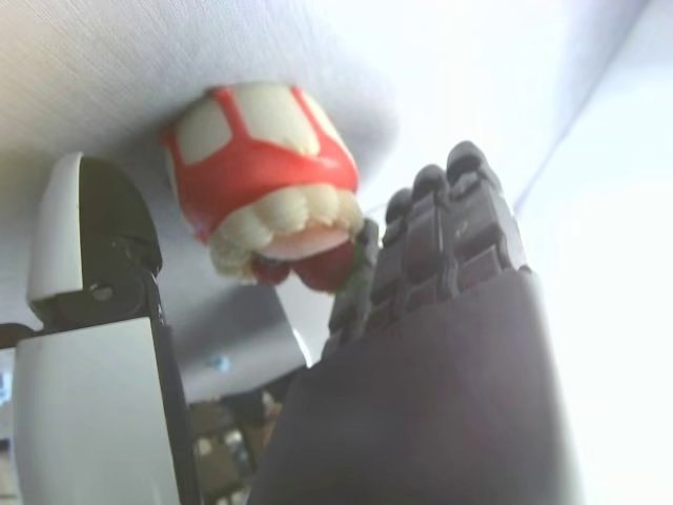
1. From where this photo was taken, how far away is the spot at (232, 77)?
10.8 cm
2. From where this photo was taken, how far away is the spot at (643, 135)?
23.2 cm
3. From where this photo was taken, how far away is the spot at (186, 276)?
20.5 cm
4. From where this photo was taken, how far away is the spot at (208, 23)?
9.1 cm
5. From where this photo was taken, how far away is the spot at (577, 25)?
17.0 cm
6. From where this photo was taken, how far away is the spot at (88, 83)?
9.0 cm
